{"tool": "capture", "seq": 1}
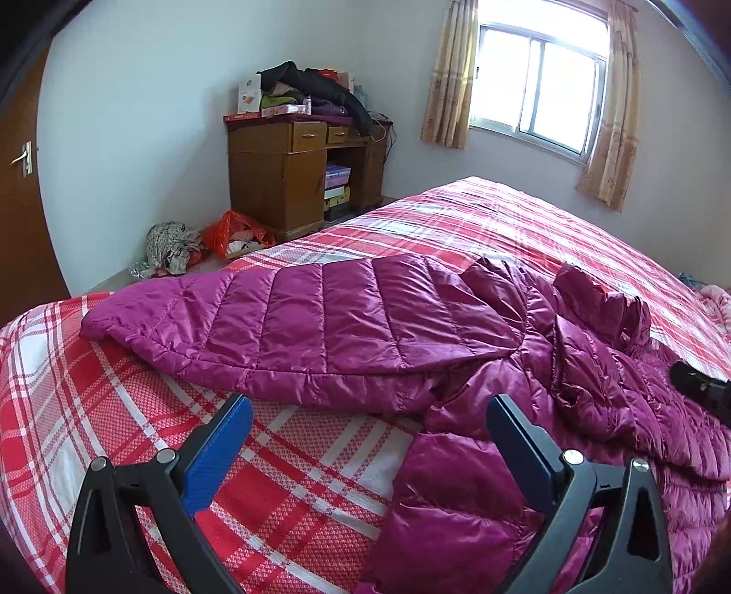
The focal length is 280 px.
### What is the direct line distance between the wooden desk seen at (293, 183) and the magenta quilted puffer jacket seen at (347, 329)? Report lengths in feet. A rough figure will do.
5

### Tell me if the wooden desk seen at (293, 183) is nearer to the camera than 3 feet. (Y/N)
N.

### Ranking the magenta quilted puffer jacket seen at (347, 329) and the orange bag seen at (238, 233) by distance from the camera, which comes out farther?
orange bag

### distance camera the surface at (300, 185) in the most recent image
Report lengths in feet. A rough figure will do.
5

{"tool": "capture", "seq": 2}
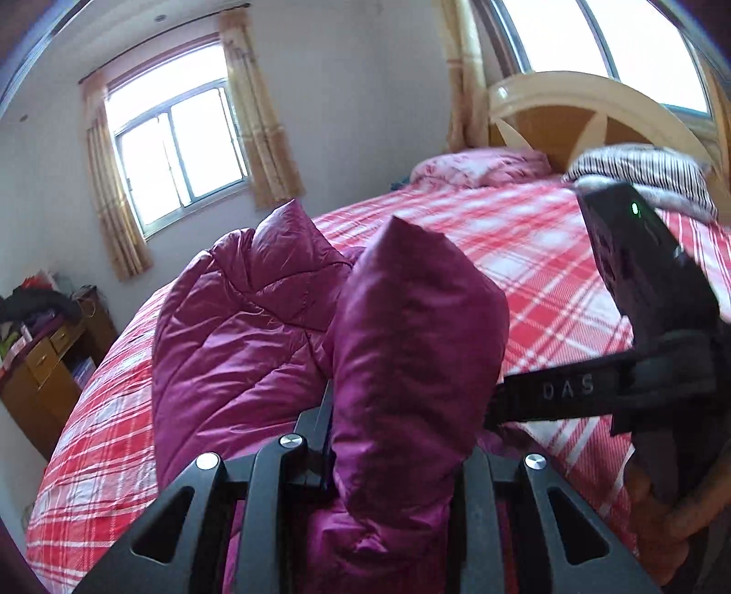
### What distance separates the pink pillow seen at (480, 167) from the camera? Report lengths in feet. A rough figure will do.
3

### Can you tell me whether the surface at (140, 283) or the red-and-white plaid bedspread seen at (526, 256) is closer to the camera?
red-and-white plaid bedspread seen at (526, 256)

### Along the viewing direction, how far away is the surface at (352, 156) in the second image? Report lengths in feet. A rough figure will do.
6

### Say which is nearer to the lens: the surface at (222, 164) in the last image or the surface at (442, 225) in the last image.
surface at (442, 225) in the last image

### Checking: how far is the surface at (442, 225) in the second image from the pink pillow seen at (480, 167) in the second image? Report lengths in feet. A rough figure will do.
2

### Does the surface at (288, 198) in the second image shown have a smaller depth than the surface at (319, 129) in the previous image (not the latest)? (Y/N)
N.

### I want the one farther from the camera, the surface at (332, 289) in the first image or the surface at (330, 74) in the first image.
surface at (330, 74) in the first image

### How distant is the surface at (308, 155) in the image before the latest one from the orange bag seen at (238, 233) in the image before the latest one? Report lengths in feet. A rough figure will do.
2

